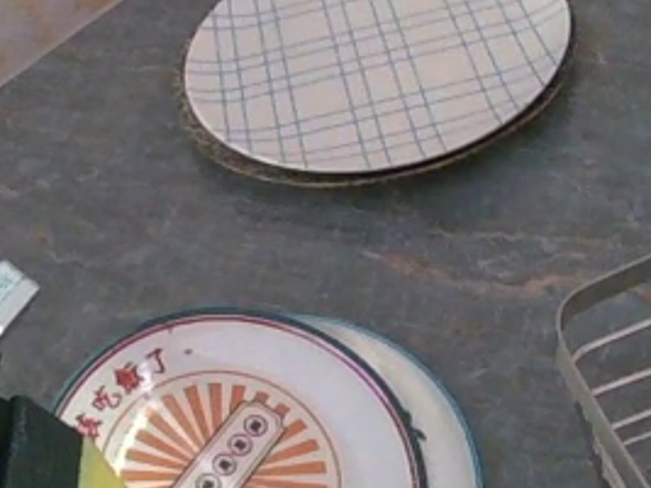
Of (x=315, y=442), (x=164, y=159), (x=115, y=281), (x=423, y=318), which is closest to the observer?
(x=315, y=442)

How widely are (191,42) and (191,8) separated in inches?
4.02

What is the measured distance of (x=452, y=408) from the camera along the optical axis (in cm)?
45.3

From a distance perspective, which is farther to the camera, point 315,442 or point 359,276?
point 359,276

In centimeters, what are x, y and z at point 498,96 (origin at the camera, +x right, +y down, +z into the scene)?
(10.3, -8.9, 58.4)

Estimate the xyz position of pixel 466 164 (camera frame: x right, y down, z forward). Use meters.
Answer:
(0.085, -0.048, 0.590)

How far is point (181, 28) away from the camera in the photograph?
0.744 metres

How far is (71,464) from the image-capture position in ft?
1.307

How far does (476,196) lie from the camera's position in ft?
1.877

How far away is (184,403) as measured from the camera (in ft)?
1.550

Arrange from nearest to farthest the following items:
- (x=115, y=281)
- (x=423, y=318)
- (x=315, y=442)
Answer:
(x=315, y=442)
(x=423, y=318)
(x=115, y=281)

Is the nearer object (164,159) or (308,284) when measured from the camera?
(308,284)

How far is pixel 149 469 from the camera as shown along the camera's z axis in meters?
0.453

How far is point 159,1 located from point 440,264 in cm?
37.2

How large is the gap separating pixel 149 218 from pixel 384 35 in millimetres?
200

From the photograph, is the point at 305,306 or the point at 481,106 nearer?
the point at 305,306

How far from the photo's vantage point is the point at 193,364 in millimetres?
484

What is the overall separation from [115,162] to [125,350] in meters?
0.202

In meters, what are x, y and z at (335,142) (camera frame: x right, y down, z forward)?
(0.005, -0.062, 0.583)

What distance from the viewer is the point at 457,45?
0.627m

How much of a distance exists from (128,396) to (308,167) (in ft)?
0.583

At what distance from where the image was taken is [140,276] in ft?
1.883

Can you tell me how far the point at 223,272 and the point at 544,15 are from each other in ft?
0.869
